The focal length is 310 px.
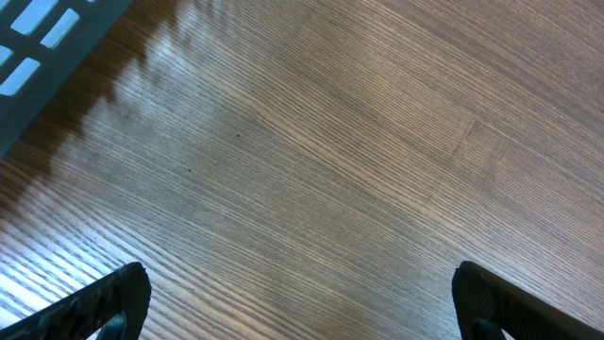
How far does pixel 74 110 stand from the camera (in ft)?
0.757

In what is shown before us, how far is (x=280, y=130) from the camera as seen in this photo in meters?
0.246

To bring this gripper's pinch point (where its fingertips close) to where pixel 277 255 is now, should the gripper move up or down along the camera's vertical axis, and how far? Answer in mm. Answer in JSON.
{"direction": "down", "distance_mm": 33}

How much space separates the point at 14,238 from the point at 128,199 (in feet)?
0.282

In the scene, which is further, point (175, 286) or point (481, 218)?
point (481, 218)

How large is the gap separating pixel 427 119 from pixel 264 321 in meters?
0.213

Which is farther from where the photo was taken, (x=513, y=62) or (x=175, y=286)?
(x=513, y=62)

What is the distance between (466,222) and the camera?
0.260 metres

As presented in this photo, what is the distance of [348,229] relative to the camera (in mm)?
250

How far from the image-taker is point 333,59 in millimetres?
250

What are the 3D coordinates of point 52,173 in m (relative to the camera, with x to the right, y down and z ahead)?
(-0.189, 0.002, 0.229)

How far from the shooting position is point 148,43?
0.776 ft

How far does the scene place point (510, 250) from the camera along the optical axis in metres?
0.263

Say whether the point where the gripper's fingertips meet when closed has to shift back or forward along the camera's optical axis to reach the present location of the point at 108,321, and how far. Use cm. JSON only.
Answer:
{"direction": "back", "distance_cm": 1.8}

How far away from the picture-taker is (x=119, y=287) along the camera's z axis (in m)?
0.081

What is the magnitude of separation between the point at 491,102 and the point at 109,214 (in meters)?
0.326

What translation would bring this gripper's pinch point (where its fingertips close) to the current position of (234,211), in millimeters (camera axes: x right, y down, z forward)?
(-53, -2, 146)

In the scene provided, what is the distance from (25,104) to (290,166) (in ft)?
0.622

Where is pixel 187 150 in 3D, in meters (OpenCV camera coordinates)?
(-0.090, -0.016, 0.238)

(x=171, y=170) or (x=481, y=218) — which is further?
(x=481, y=218)

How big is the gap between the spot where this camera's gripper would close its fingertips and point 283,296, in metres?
0.164

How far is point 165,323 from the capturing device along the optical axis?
9.26 inches

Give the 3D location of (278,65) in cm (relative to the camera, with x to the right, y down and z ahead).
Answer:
(-2.0, -8.5, 24.6)

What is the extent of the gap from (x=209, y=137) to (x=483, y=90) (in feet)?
0.771

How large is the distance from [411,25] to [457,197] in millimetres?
151
